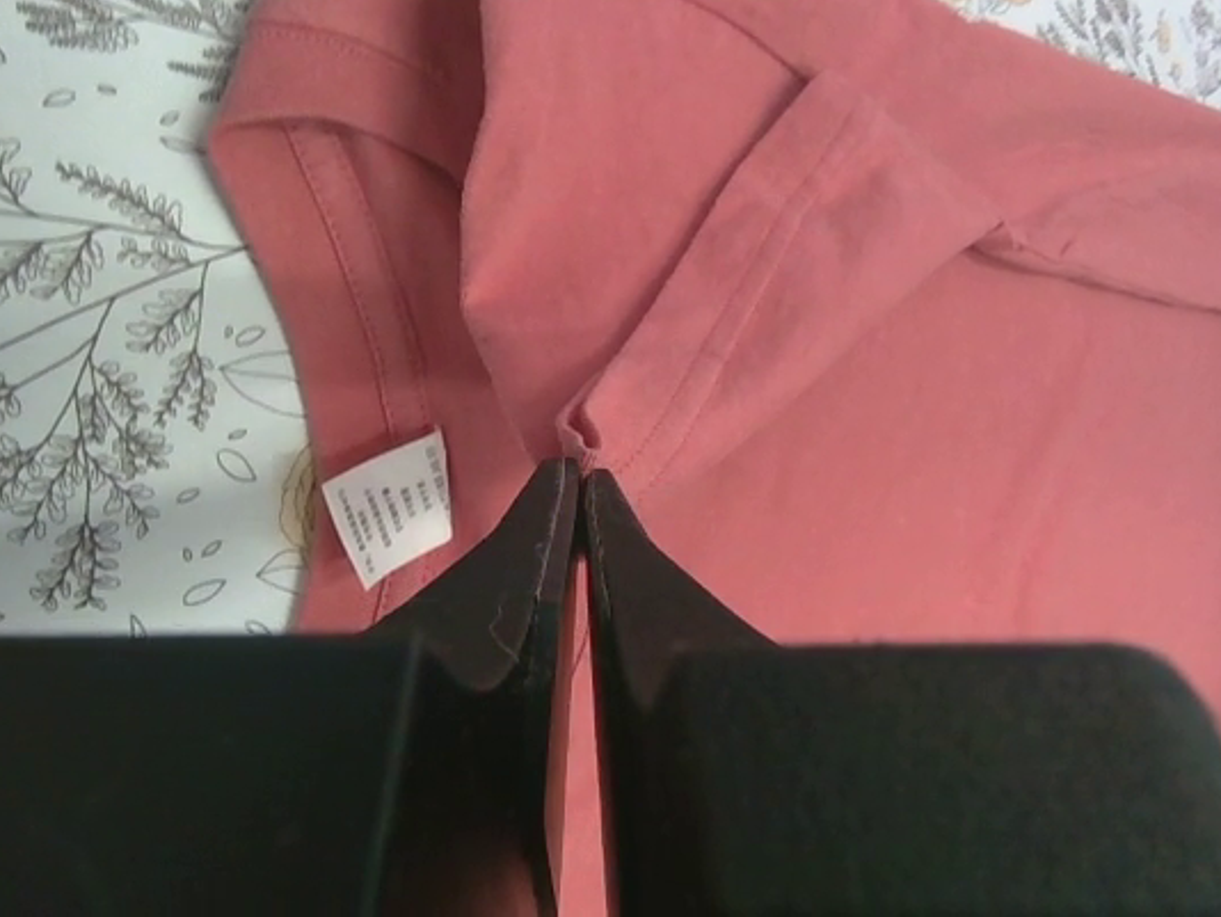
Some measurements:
### Assuming the camera doesn't move, which way should the pink cloth at 934,323 be pushed sideways so it sits in the horizontal centre of the image?
[a] left
[b] right
[a] left

### In the photo, compared with the white tag, is the pink cloth at 934,323 down or up?
[a] down
[b] up
[b] up

### When the white tag is moved over to the pink cloth at 934,323, does it end up farther from the camera or closer to it?
[a] farther
[b] closer
[a] farther

### Compared to the pink cloth at 934,323, is the white tag more to the left or to the right in this photo?
[a] left
[b] right
[a] left

